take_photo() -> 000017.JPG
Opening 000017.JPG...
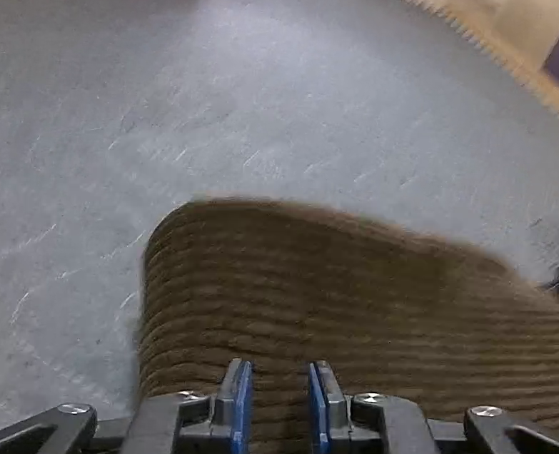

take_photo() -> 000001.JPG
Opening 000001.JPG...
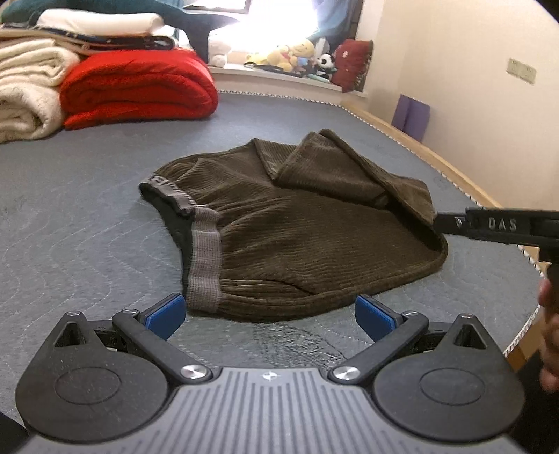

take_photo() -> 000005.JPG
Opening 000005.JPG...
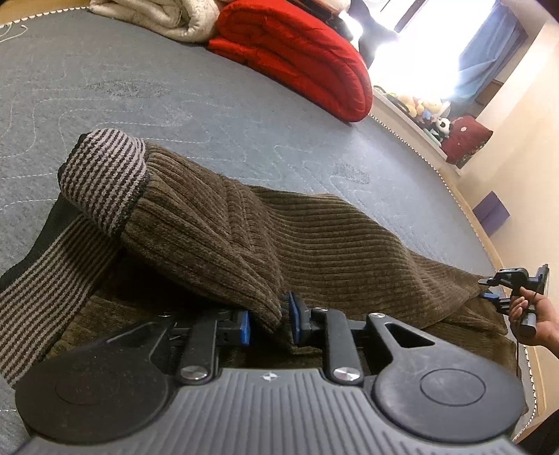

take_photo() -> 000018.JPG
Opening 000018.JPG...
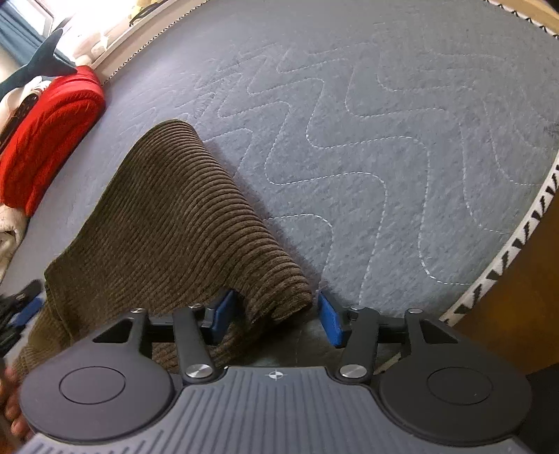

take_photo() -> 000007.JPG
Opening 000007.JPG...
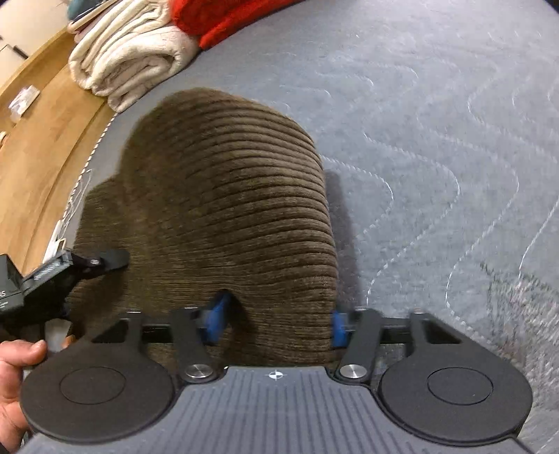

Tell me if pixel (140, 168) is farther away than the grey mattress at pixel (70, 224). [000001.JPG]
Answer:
Yes.
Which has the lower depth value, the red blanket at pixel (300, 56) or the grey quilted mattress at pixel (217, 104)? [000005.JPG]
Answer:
The grey quilted mattress.
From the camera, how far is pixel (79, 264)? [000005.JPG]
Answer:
0.108 m.
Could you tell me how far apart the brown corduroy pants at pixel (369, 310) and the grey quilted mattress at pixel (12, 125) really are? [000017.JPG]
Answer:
0.287 m.
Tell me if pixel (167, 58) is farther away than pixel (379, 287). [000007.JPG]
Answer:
Yes.
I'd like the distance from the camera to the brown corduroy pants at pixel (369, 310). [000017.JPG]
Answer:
0.211 m.
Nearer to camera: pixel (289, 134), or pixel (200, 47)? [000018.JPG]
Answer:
Pixel (289, 134).
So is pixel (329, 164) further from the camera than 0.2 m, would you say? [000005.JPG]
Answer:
Yes.
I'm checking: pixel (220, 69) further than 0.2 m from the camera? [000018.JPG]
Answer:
Yes.
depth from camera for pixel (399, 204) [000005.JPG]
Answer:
0.526 m.
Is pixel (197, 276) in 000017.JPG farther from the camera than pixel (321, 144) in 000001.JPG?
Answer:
No.
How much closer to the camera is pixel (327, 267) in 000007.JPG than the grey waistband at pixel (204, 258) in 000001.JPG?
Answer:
0.170 m.
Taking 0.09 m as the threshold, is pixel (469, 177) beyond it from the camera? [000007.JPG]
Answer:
Yes.
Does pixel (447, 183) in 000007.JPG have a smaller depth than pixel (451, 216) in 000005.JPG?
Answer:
Yes.
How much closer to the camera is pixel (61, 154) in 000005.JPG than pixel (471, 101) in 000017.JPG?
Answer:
0.689 m.
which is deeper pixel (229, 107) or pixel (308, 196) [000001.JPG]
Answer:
Pixel (229, 107).
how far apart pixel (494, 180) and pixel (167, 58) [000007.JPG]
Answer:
0.947 m.
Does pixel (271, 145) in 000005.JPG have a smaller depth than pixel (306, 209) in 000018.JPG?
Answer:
No.
